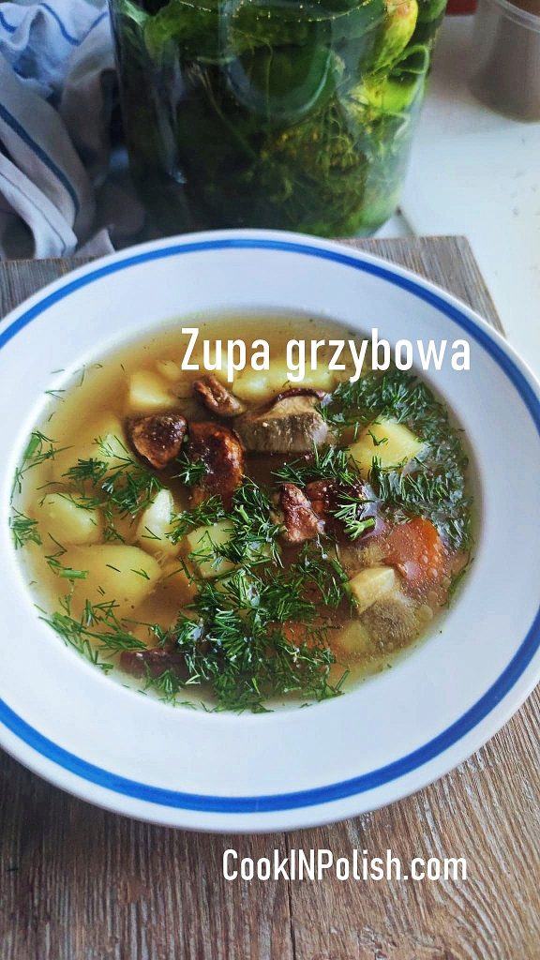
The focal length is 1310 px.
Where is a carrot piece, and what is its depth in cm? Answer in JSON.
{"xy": [416, 552], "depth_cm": 44.7}
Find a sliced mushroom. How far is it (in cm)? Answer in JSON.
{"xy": [285, 425], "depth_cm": 46.8}
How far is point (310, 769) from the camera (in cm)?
39.2
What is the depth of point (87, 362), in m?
0.492
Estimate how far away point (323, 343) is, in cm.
50.5
